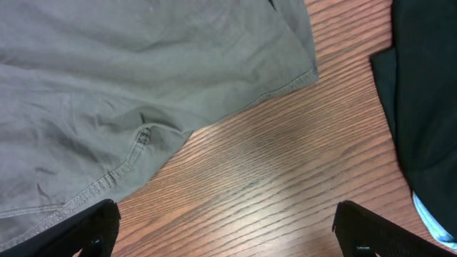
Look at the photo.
the stitched hem located at (107,182) from gripper fingertips: 228 millimeters.
side shift to align with the black garment located at (415,67): Right: 167 millimeters.
remaining stroke from the gripper tips to the black garment located at (415,67): 138 millimeters.
